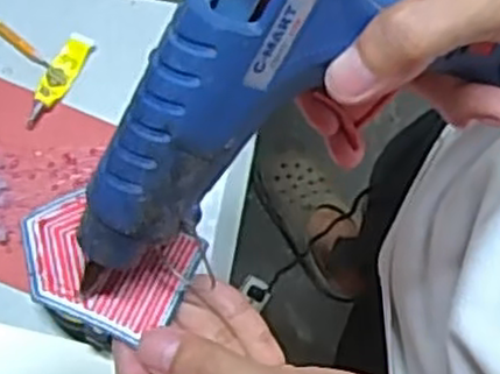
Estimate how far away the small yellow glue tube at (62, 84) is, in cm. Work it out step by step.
Edge pixels: (87, 37), (28, 128)
Actual size ~ 8.2 cm
Size in the image = sqrt((87 - 28)**2 + (128 - 37)**2) = 108 px
Focal length ~ 850 px
Distance from the camera = focal length * actual size / size in the image = 850 * 8.2 / 108 = 64.5 cm
